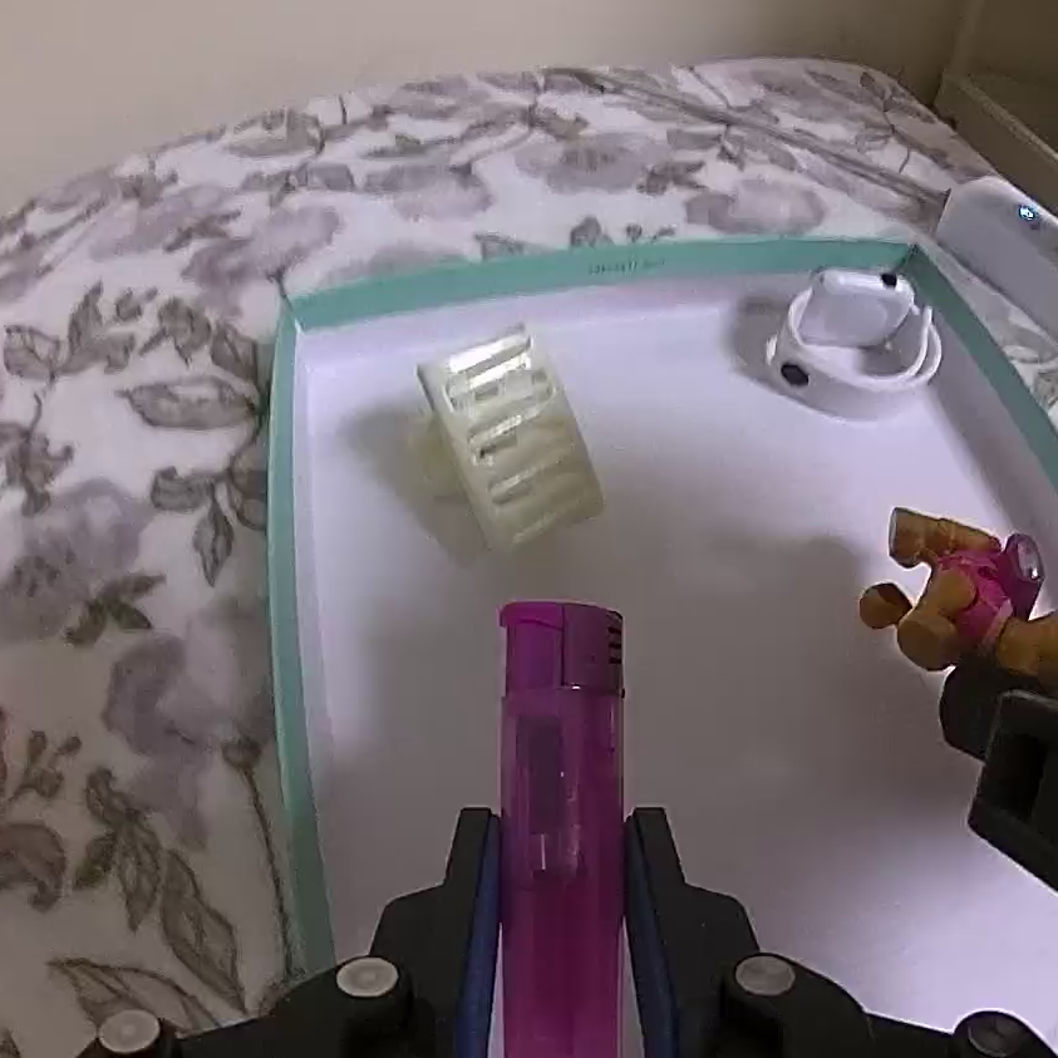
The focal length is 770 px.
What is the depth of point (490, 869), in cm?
10.6
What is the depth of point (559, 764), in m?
0.116
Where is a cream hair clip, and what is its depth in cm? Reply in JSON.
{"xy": [513, 439], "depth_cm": 17.5}
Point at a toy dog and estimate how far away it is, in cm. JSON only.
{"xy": [1009, 615], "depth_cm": 14.5}
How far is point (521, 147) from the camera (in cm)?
31.2
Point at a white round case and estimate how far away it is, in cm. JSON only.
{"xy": [859, 345], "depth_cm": 25.0}
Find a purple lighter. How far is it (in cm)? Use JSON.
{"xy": [560, 816], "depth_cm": 11.4}
